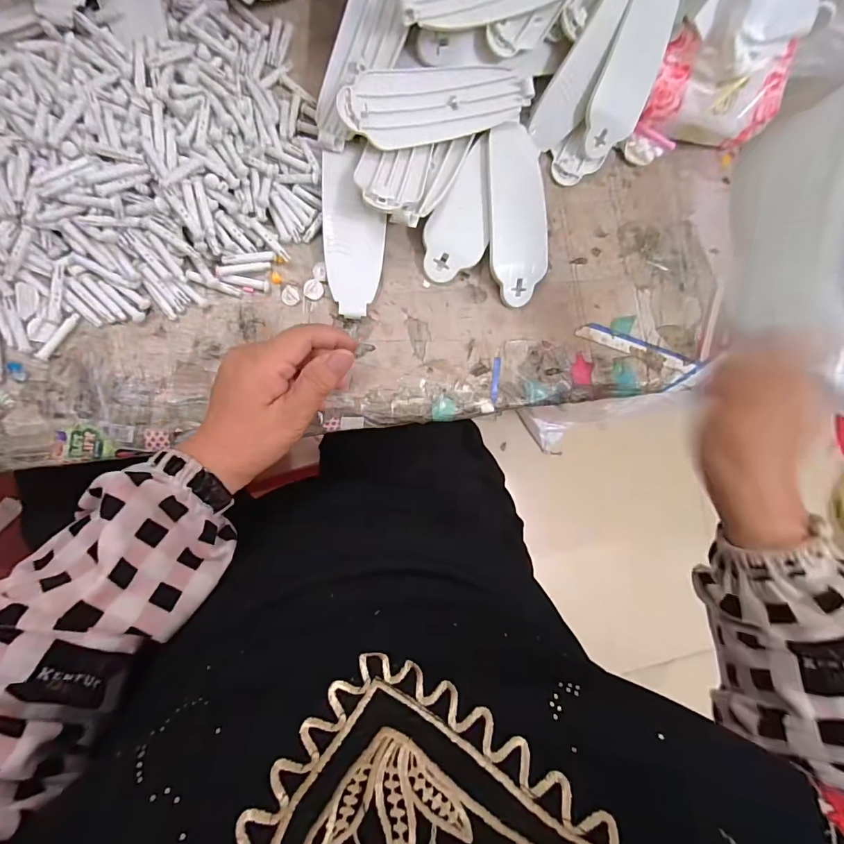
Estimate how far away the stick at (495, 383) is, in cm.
36.4
